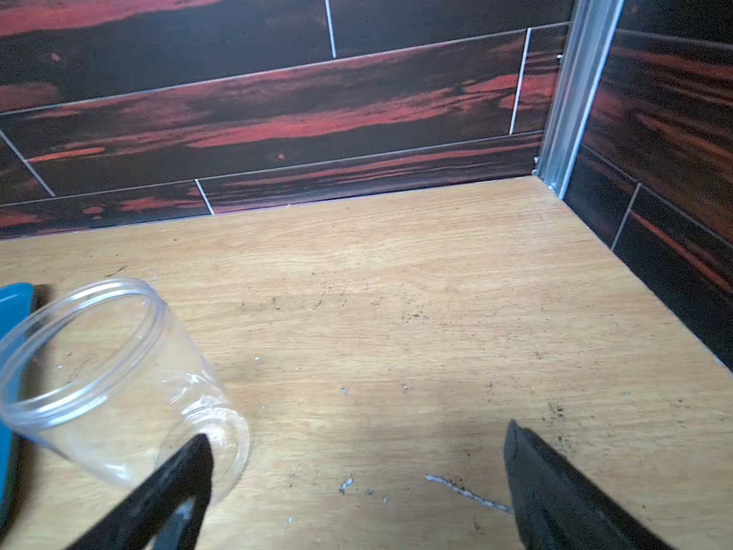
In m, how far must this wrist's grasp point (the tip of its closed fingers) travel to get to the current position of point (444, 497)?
0.109

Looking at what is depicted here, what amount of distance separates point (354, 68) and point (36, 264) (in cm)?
47.8

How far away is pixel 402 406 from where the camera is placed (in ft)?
0.689

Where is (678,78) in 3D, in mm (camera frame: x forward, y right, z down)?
(275, 270, -159)

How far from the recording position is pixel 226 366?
0.246 meters

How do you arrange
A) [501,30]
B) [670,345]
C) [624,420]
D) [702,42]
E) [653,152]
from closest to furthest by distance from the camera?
1. [624,420]
2. [670,345]
3. [702,42]
4. [653,152]
5. [501,30]

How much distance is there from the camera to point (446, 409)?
0.206m

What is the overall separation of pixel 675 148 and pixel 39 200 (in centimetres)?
79.8

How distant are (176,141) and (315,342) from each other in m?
0.352

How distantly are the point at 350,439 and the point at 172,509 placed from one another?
13.3 cm

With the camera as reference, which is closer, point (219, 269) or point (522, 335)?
point (522, 335)

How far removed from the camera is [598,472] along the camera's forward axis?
175mm

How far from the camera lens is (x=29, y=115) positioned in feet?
1.254

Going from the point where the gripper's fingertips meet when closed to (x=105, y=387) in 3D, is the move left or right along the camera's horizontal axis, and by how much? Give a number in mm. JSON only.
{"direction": "left", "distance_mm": 96}

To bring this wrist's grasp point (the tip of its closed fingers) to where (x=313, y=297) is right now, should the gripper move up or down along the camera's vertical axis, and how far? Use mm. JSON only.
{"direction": "up", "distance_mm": 30}

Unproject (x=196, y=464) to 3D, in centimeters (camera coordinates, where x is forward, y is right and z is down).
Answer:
(8.7, -4.9, 5.1)

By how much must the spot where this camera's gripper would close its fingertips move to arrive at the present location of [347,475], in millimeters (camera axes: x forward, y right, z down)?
(87, -8, 60)

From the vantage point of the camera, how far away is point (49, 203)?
0.457 meters

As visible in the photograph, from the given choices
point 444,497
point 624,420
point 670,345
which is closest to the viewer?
point 444,497

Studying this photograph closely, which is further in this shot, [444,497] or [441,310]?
[441,310]

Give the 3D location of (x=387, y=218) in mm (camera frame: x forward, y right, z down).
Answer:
(388, 26, -66)

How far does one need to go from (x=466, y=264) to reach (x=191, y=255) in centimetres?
32.0

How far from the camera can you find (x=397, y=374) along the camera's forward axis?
0.228m

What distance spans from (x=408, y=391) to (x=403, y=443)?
0.110 feet

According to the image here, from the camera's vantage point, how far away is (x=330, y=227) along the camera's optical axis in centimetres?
38.6

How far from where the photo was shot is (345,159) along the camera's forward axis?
0.445 metres

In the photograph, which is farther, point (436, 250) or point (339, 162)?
point (339, 162)
